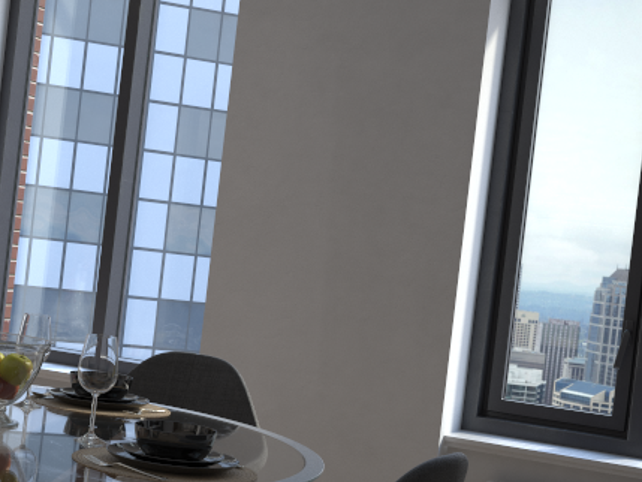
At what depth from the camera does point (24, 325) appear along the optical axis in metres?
3.09

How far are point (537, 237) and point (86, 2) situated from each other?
7.64ft

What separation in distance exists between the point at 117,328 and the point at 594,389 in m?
2.09

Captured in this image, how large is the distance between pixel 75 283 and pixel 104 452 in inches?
139

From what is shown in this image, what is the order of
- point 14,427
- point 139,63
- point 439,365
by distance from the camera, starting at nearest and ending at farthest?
1. point 14,427
2. point 439,365
3. point 139,63

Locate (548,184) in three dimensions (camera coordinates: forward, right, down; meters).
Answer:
(5.36, 0.89, -0.22)

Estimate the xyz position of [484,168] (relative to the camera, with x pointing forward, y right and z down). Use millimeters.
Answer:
(5190, 617, -277)

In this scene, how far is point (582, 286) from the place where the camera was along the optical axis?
5304 mm

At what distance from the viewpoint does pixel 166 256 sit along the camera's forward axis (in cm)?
588

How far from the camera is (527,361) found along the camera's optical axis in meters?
5.35

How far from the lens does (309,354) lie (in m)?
5.15

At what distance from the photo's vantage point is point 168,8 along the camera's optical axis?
234 inches

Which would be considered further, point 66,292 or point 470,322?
point 66,292

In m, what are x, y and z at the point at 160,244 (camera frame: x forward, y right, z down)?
(5.89, -0.71, 0.02)

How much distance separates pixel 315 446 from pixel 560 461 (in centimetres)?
91

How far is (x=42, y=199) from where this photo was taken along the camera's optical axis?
6095 mm

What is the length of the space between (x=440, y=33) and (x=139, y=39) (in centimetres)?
149

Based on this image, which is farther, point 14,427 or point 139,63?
point 139,63

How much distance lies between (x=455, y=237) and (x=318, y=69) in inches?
33.5

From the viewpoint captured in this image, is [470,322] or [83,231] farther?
[83,231]

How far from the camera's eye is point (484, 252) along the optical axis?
5.30 m

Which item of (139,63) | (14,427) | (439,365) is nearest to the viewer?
(14,427)

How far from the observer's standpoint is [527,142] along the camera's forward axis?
17.5ft
